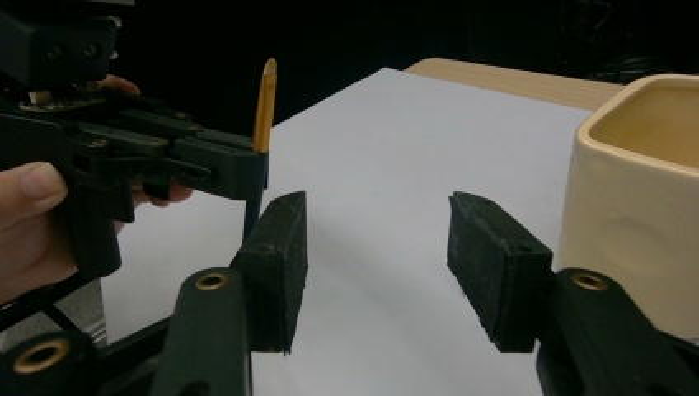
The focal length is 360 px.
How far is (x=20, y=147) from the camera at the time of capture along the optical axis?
0.159 meters

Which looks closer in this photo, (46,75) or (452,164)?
(46,75)

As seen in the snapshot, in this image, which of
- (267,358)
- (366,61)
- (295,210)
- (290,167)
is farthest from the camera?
(366,61)

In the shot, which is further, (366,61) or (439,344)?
(366,61)

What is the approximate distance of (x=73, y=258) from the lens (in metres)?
0.215

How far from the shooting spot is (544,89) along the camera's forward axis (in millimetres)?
468

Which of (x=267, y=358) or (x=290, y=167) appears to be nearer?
(x=267, y=358)

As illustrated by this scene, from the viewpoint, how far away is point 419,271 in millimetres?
273

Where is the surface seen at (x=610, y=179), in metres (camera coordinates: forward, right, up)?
(0.164, 0.121, 0.009)

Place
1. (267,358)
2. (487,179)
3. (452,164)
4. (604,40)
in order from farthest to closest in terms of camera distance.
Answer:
(604,40), (452,164), (487,179), (267,358)

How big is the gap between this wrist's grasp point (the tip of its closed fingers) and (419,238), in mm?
195

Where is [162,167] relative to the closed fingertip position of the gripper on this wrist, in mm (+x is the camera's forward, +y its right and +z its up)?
(47, -92, 20)

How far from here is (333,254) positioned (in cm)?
31.0

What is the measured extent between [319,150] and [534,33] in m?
1.368

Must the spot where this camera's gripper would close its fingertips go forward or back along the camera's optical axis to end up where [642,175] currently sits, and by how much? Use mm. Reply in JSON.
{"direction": "forward", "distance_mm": 40}

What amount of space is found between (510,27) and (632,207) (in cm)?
152.7

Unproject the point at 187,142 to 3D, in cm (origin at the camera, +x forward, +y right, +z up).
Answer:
(15.9, -7.2, 2.4)

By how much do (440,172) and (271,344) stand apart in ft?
1.041

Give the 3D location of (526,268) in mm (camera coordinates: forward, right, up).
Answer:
(70, 35, -14)

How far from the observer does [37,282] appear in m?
0.210

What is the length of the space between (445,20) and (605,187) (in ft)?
4.946

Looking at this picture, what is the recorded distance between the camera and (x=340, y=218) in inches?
13.59

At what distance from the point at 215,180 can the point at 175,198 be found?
0.065 m

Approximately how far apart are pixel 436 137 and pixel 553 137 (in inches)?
4.63

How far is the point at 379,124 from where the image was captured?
0.470 metres

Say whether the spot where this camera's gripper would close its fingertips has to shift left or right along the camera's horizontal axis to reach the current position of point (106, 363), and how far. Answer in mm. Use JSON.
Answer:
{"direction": "left", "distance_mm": 47}

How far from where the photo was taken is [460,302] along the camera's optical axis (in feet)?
0.799
